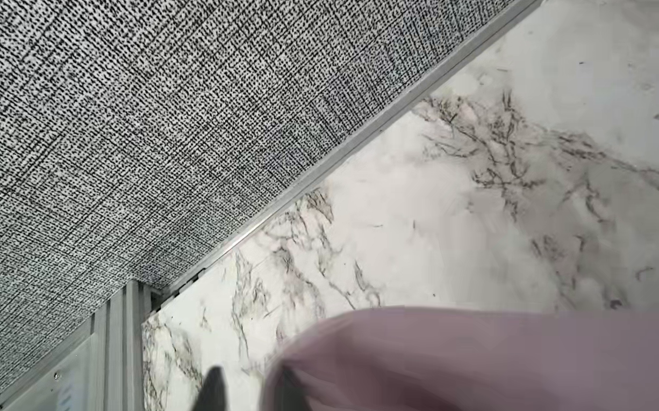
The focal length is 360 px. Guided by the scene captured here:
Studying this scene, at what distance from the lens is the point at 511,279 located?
23.6 cm

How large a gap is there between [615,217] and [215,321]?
11.10 inches

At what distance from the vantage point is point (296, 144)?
0.383m

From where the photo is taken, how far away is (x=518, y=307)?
22.8 centimetres

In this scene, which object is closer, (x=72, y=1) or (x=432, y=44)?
(x=72, y=1)

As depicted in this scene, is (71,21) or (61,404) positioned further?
(61,404)

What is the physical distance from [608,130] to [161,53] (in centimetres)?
30.1

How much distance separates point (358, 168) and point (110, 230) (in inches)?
10.35

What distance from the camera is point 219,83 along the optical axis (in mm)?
303

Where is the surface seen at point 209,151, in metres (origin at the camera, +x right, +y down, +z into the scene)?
(-0.121, -0.051, 0.341)

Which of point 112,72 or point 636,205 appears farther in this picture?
point 112,72

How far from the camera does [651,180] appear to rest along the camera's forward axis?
228mm

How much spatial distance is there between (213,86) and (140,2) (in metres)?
0.086

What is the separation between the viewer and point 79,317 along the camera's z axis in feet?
1.329

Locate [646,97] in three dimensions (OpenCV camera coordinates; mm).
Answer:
(174, -59, 247)

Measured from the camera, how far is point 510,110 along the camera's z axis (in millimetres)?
280

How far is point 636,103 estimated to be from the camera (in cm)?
24.7
